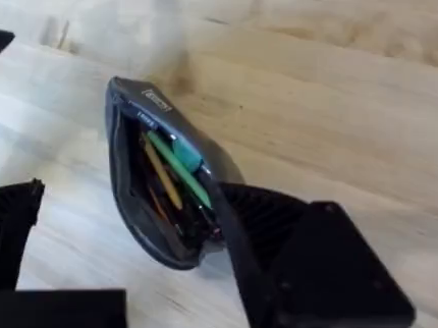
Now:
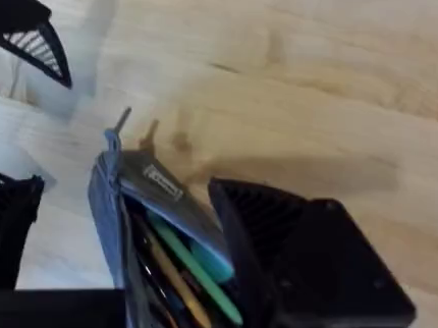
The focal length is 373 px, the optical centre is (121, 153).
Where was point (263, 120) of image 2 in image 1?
[242, 60]
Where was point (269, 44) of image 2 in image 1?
[252, 1]
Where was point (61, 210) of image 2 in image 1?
[87, 129]
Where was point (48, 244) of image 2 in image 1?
[75, 155]
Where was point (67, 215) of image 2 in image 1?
[91, 133]
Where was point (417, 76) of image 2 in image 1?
[368, 22]
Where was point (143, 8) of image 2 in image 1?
out of view
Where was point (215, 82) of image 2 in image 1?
[208, 31]
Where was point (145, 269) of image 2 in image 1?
[137, 163]
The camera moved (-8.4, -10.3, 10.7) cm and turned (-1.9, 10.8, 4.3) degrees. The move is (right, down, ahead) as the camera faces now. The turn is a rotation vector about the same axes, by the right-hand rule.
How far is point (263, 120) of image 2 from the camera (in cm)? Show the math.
Same point in image 1: (242, 60)
Lens distortion: small
Without the rotation = (242, 60) rotated by (1.9, -10.8, -4.3) degrees = (161, 45)
Parallax in x = 161 − 263 = -102 px
Pixels from centre = 161 − 121 = 40 px
Depth = (focal length × move right − pixels from centre × move ahead) / parallax = (373 × (-8.4) − 40 × 10.7) / (-102) = (-3133.2 − 428) / (-102) = -3561.2 / (-102) = 34.9 cm
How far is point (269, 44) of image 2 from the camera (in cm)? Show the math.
Same point in image 1: (252, 1)
Lens distortion: small
Without the rotation = (252, 1) rotated by (1.9, -10.8, -4.3) degrees = (167, -13)
Parallax in x = 167 − 269 = -102 px
Pixels from centre = 167 − 121 = 46 px
Depth = (focal length × move right − pixels from centre × move ahead) / parallax = (373 × (-8.4) − 46 × 10.7) / (-102) = (-3133.2 − 492.2) / (-102) = -3625.4 / (-102) = 35.5 cm
